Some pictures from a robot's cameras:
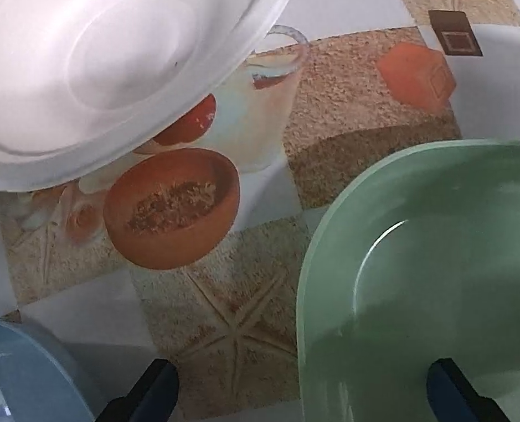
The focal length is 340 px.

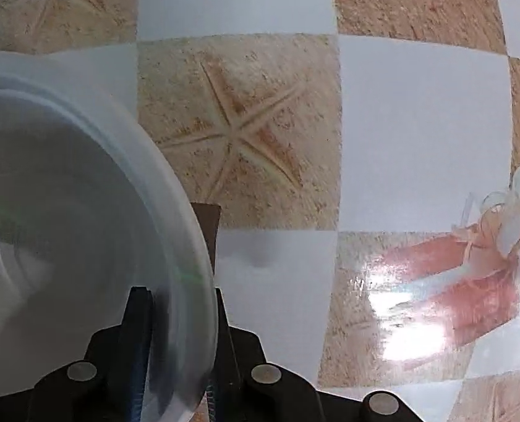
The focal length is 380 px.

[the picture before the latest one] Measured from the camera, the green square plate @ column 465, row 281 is 9.3 cm away.
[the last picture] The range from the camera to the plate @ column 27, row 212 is 11.6 cm.
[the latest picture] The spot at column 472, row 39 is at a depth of 10.5 cm.
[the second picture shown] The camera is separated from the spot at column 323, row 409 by 7.3 cm.
